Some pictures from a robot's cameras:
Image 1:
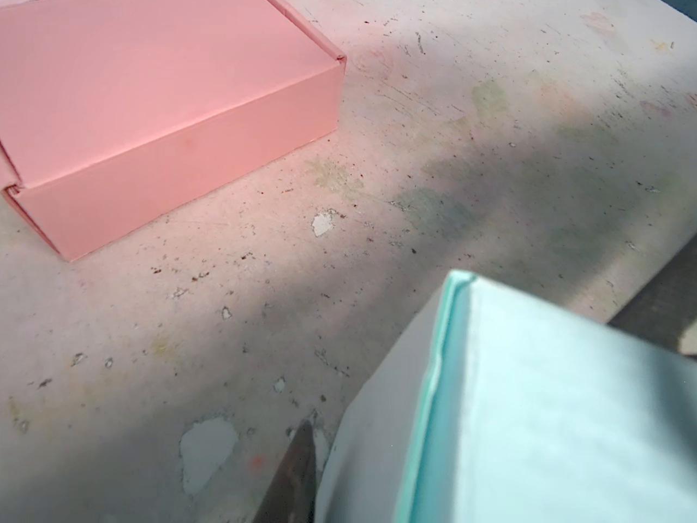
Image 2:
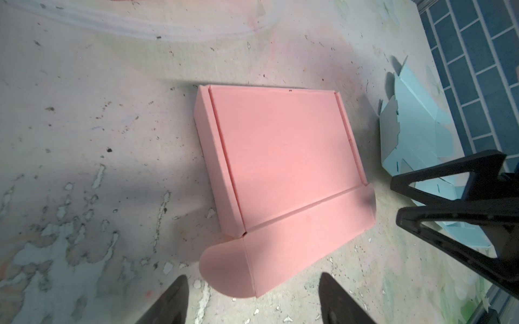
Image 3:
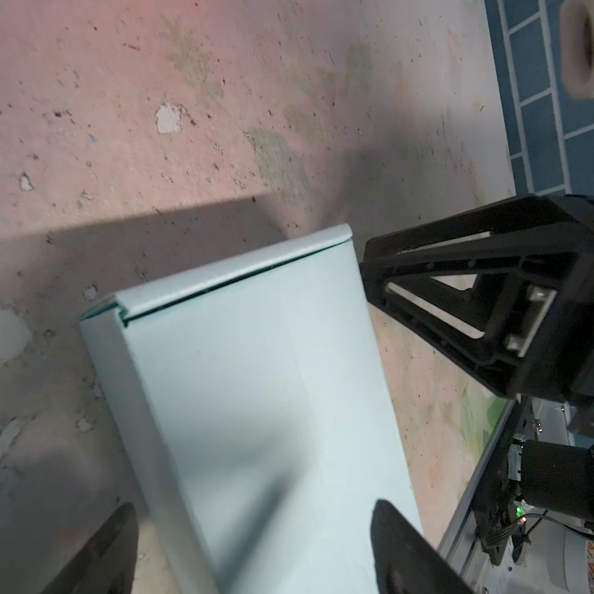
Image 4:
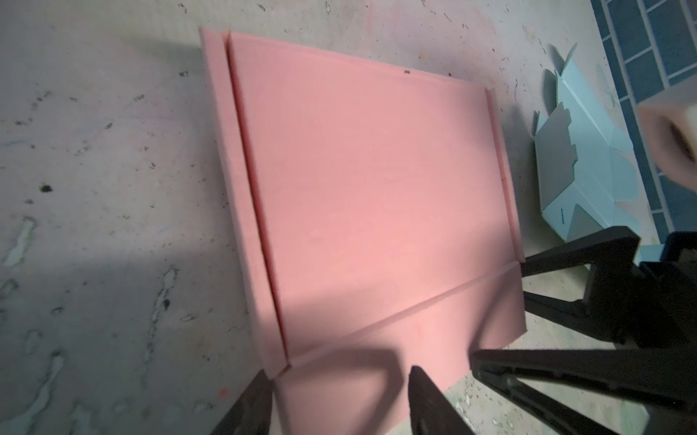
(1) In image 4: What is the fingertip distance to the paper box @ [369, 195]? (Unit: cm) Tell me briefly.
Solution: Distance from the fingertips to the paper box @ [369, 195]: 6.9 centimetres.
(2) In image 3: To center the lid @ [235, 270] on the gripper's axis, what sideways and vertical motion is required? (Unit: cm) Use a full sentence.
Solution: Depth aside, aligning with the lid @ [235, 270] needs a move of 0.4 centimetres to the left and 5.6 centimetres up.
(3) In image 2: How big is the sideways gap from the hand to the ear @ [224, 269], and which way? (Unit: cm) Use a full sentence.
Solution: Compared with the fingertips, the ear @ [224, 269] sits off to the side by 1.7 centimetres to the left.
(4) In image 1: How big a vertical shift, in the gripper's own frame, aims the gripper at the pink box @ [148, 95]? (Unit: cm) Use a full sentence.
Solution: In the eye-in-hand camera, the up/down gap between the gripper's aim and the pink box @ [148, 95] is 6.4 centimetres up.
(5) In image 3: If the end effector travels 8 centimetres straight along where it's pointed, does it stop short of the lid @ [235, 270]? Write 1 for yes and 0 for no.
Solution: 0
